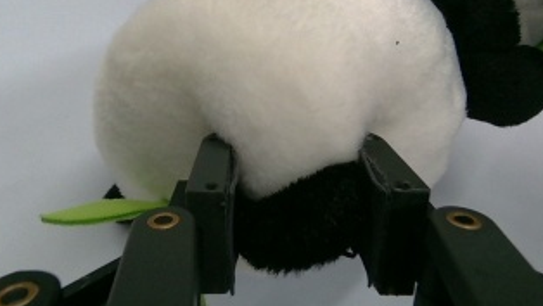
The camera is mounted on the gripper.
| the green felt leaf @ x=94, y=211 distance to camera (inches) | 5.0 |
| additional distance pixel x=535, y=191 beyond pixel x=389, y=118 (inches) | 7.7 |
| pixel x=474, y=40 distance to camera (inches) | 5.5 |
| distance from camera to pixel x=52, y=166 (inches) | 6.6 |
